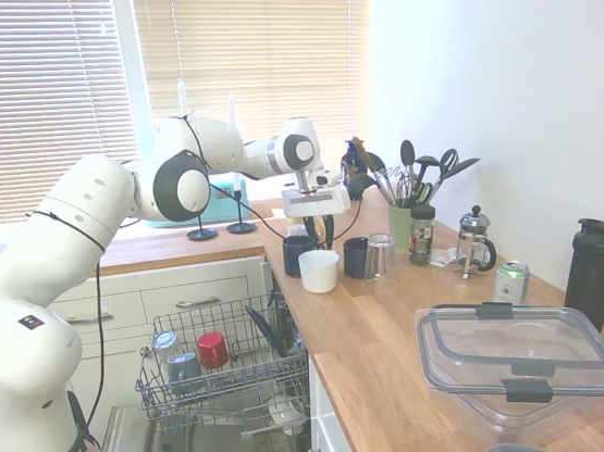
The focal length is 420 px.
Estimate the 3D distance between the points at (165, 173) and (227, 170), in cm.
19.7
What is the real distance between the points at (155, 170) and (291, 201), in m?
0.541
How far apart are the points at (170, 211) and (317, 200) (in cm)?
51.8
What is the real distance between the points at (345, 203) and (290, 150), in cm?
20.1
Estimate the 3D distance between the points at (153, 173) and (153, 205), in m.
0.052
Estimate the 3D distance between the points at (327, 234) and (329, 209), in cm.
7.5
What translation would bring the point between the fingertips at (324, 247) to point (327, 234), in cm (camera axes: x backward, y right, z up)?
3.3, 0.3, 3.4
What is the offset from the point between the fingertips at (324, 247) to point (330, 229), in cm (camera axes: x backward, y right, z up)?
3.0, 1.2, 4.6
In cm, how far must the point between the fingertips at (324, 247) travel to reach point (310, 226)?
7.0
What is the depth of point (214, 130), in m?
0.789
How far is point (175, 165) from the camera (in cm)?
67.8
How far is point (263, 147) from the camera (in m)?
1.027
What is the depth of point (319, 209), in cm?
112.6
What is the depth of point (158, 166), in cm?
68.8
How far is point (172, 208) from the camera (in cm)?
67.7
